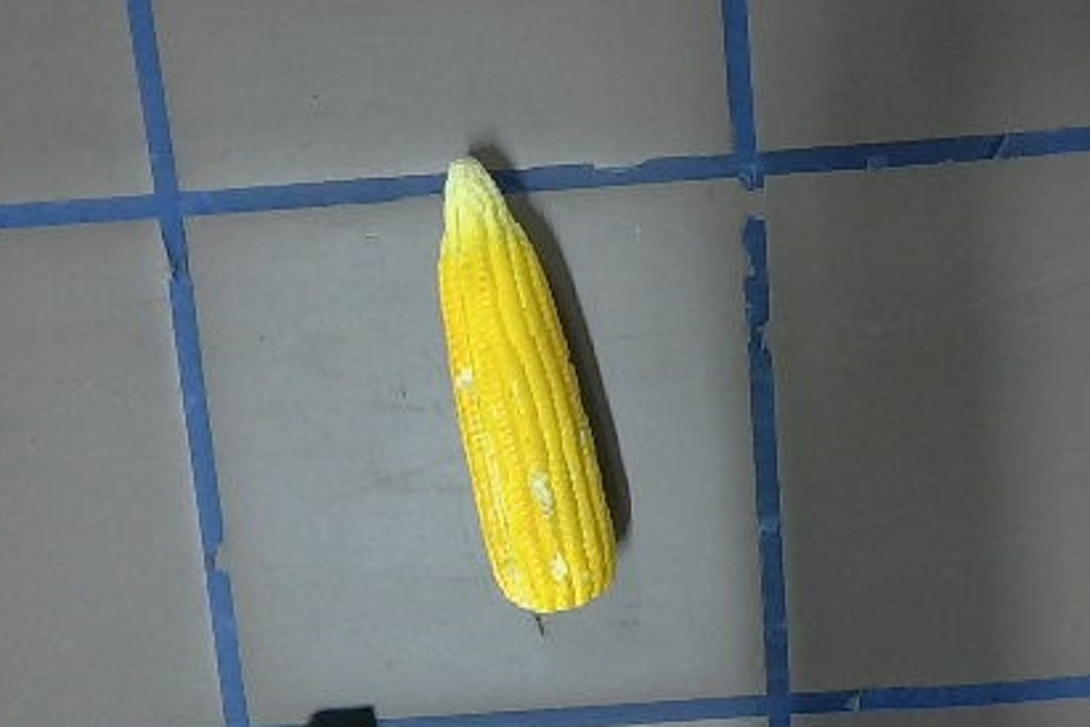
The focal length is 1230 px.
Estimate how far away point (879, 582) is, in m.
0.533
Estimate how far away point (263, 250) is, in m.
0.511
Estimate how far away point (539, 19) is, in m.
0.493
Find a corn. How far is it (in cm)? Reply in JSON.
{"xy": [526, 433], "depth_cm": 49.5}
